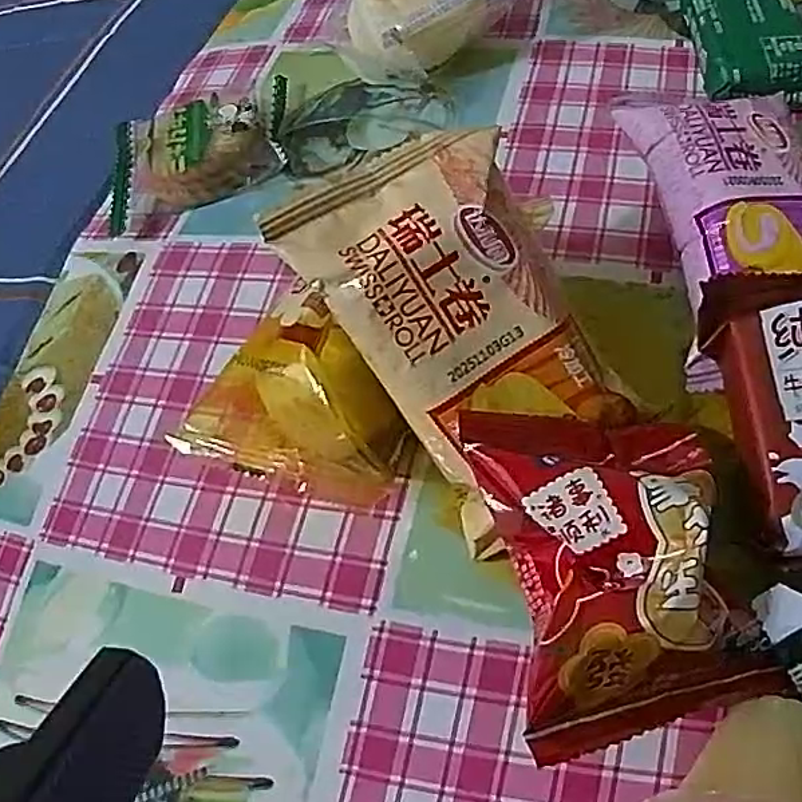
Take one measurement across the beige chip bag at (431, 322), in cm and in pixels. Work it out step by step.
Actual span ≈ 5.0 cm
Endpoints: (363, 357), (547, 265)
Span in the image = √((547 − 363)² + (357 − 265)²) = 206 px
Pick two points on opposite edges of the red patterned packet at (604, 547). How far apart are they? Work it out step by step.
Actual span ≈ 7.3 cm
Endpoints: (563, 419), (661, 723)
Span in the image = √((661 − 563)² + (723 − 419)²) = 319 px
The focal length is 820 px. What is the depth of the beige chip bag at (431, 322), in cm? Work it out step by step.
Depth = focal length × actual span / span in the image = 820 × 5.0 / 206 = 19.9 cm
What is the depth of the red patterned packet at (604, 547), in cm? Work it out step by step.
Depth = focal length × actual span / span in the image = 820 × 7.3 / 319 = 18.8 cm
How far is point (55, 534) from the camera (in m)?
0.238
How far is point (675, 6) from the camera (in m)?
0.327
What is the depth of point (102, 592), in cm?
22.6
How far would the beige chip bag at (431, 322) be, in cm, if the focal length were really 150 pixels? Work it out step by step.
Depth = focal length × actual span / span in the image = 150 × 5.0 / 206 = 3.6 cm
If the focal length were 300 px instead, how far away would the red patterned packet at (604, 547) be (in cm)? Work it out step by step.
Depth = focal length × actual span / span in the image = 300 × 7.3 / 319 = 6.9 cm
